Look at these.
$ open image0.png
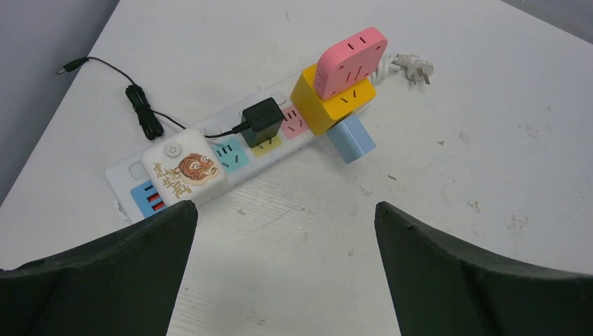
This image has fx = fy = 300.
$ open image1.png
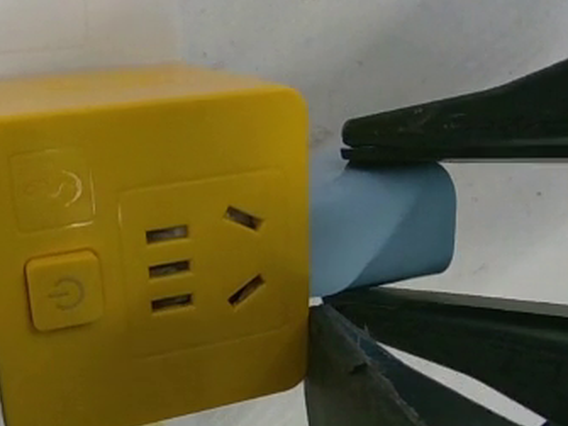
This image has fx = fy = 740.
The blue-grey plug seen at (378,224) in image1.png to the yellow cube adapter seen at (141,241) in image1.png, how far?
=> About 2.3 inches.
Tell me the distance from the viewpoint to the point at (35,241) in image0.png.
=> About 11.9 inches.
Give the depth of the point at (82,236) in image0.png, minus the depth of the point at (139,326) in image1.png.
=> 7.2 inches.
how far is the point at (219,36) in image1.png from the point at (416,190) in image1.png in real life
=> About 3.1 inches.
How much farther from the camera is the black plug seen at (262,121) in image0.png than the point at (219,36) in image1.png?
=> 3.0 inches.
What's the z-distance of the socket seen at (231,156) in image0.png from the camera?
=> About 12.9 inches.
